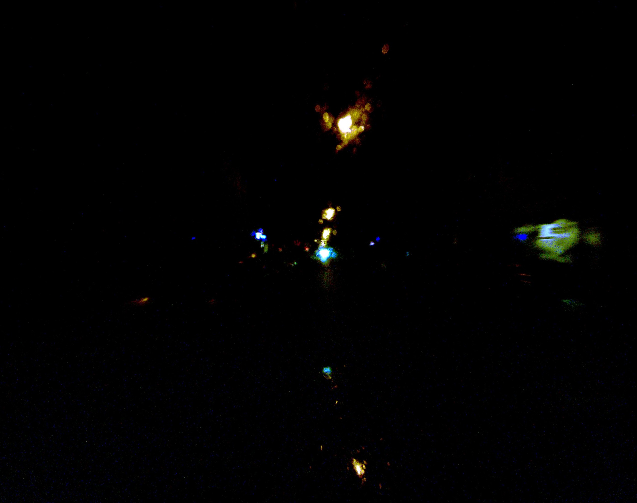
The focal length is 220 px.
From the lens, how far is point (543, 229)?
10859 millimetres

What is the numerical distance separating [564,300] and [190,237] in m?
11.7

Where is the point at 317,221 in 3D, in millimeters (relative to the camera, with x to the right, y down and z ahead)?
(-357, -6171, 42045)

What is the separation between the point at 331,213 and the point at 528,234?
31015 mm

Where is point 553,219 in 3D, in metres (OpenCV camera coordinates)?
(9.32, -1.37, 8.90)

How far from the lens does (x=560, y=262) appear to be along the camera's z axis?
877cm

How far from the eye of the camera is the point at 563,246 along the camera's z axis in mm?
8688

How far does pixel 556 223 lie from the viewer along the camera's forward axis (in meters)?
8.99

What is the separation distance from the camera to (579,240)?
320 inches

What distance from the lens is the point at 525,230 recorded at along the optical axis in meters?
10.9

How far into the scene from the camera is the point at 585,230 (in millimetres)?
8386

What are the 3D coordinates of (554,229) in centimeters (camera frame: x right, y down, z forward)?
(1138, -119, 1085)

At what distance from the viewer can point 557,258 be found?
8.89 metres

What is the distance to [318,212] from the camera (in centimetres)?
4350
